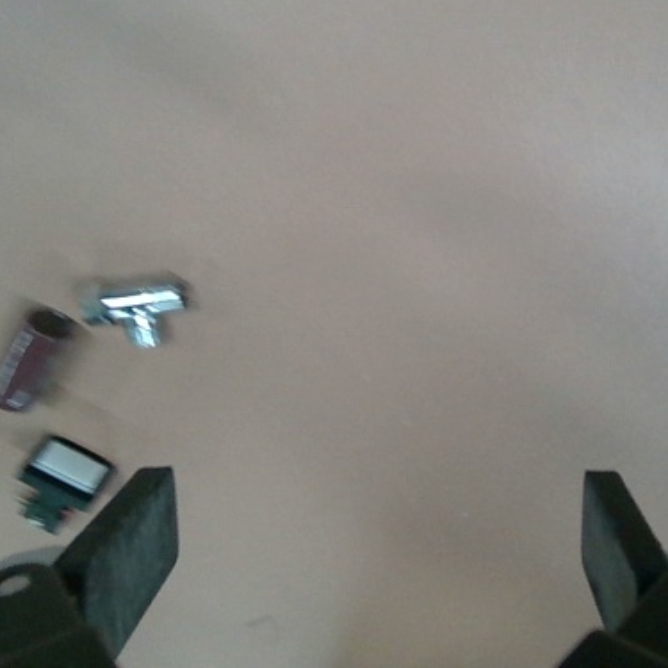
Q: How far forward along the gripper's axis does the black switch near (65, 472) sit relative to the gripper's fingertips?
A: 0.267 m along the approach axis.
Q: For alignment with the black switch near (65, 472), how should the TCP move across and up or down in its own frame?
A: It's 0.220 m to the left and 0.106 m down.
